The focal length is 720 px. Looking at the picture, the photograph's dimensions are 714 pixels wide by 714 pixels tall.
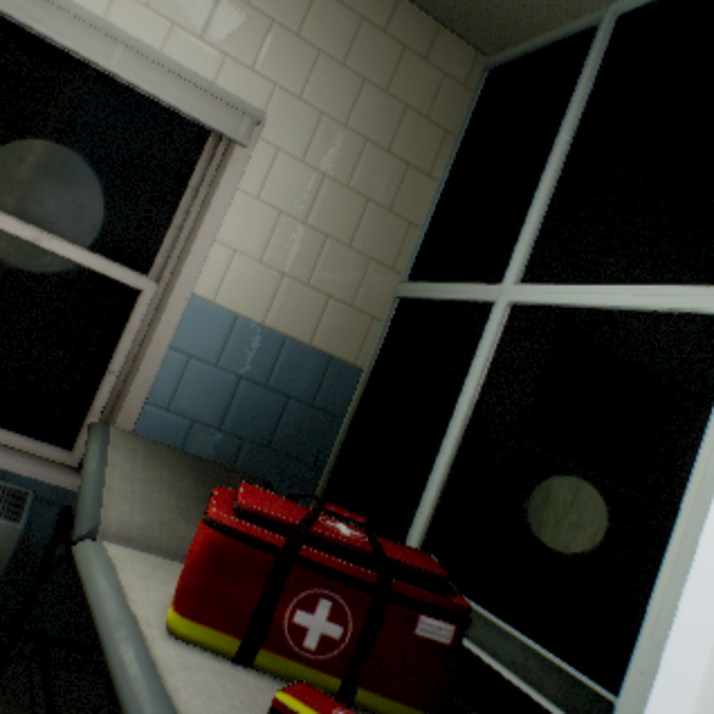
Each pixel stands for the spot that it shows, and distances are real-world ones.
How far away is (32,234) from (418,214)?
1770 mm

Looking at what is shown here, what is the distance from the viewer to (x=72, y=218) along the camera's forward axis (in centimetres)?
292

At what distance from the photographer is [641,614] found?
6.22 ft

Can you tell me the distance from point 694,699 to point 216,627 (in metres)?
1.17

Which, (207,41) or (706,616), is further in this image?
(207,41)

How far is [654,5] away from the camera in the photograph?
271 centimetres

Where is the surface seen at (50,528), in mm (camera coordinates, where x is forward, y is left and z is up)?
(2845, 1238, -679)

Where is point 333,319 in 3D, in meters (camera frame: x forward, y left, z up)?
(3.34, 0.12, 0.18)

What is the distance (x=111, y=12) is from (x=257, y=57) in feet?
2.07

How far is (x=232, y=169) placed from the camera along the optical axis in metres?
3.02

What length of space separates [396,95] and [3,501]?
2465 mm

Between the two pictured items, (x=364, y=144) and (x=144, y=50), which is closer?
(x=144, y=50)

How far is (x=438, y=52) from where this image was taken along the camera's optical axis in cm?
346

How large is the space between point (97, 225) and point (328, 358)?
119 centimetres

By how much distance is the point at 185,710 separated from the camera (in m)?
1.37

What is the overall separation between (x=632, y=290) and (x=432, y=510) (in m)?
1.04

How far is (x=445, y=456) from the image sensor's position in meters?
2.70

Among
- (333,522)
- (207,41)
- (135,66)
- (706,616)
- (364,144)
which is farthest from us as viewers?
(364,144)

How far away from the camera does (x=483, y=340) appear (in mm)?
2767

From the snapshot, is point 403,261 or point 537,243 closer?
point 537,243

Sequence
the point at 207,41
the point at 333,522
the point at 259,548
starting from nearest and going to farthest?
1. the point at 259,548
2. the point at 333,522
3. the point at 207,41

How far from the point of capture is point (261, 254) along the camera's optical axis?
314 cm

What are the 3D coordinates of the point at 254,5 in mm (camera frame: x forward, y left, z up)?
(3009, 454, 1537)
